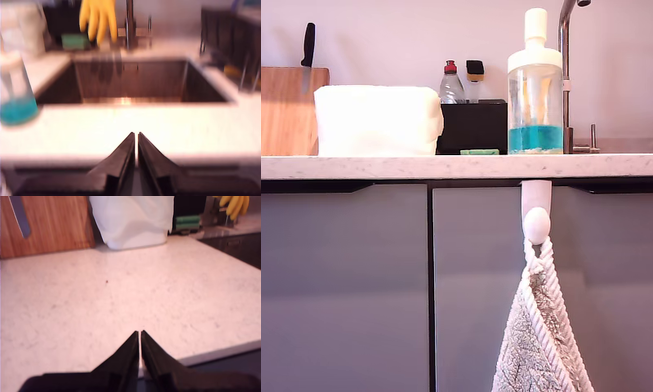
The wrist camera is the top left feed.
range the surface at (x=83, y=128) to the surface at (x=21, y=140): 9.4 centimeters
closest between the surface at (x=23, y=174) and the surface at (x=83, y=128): the surface at (x=23, y=174)
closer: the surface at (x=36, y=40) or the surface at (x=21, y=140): the surface at (x=21, y=140)
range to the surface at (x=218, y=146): 27.4 centimeters
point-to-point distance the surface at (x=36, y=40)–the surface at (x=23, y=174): 51.0 centimeters
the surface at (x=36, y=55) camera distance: 65.3 centimeters
